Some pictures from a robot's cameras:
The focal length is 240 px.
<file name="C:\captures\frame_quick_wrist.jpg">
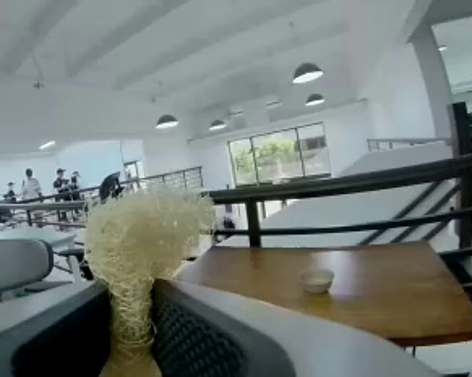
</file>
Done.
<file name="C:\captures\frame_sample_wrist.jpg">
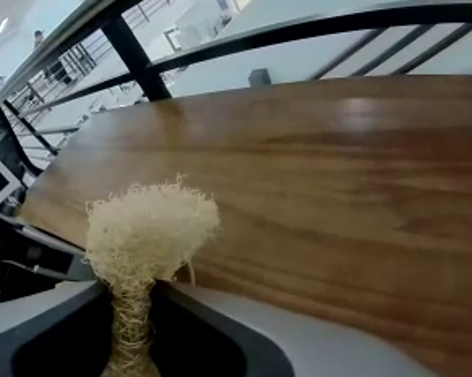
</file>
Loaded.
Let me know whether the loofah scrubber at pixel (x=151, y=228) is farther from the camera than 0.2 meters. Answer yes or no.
No.
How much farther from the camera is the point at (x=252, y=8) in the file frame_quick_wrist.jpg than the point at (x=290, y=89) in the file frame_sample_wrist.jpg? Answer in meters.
3.51 meters.
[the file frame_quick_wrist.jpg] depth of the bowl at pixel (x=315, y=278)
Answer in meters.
0.88 meters.
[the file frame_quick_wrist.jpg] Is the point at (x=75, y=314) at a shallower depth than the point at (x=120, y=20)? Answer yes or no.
Yes.
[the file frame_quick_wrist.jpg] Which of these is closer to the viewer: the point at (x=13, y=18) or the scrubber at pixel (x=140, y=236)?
The scrubber at pixel (x=140, y=236).
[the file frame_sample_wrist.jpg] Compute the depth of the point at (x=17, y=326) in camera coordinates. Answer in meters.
0.05 meters.
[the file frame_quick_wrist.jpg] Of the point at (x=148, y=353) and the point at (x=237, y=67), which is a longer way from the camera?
The point at (x=237, y=67).
